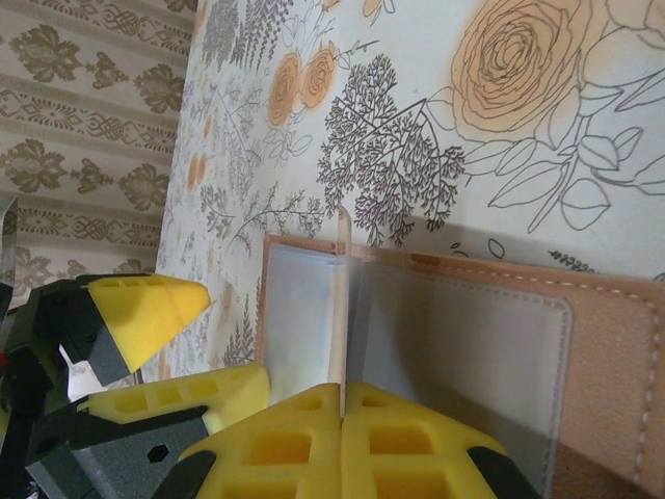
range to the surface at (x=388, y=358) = 12 cm
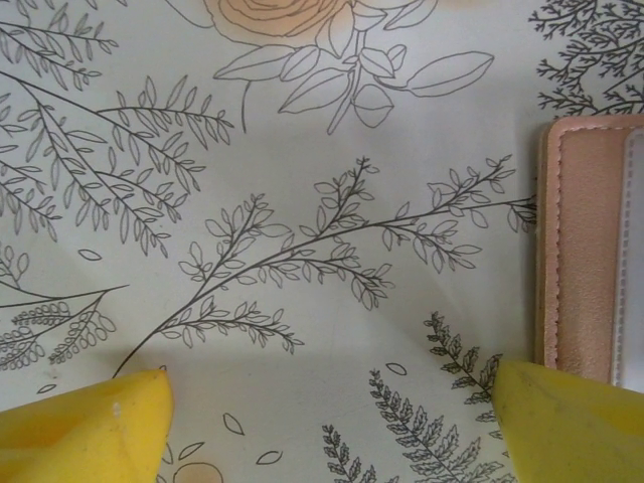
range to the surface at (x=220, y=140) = 9 cm
